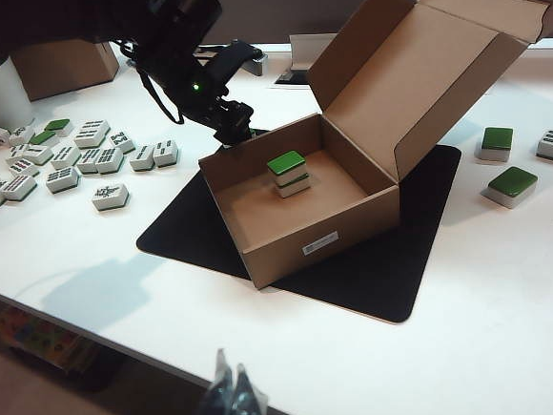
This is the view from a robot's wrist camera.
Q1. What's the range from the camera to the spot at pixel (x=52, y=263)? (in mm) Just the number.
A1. 592

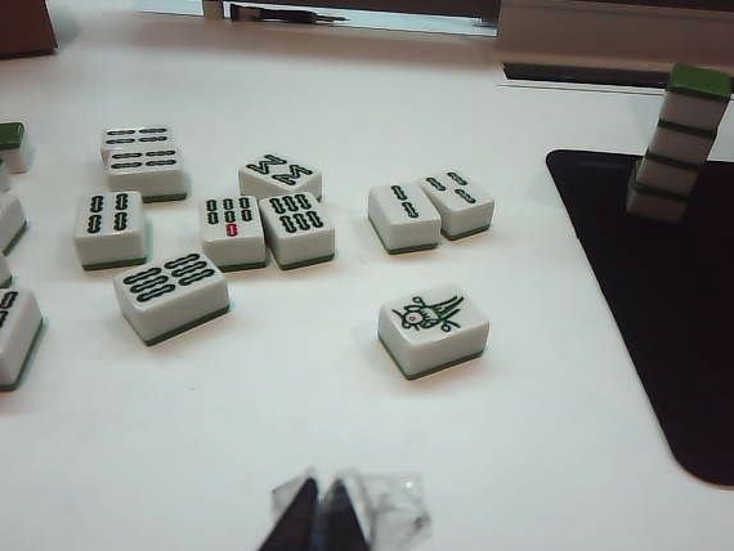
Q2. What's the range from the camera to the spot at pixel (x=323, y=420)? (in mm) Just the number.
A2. 250

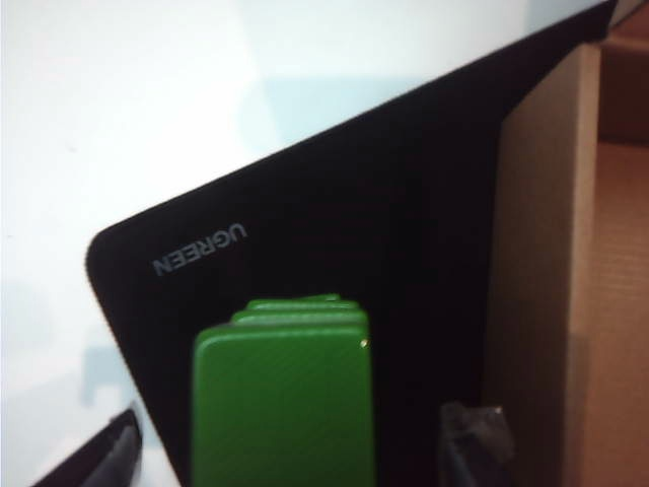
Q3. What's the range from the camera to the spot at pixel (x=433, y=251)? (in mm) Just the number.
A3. 178

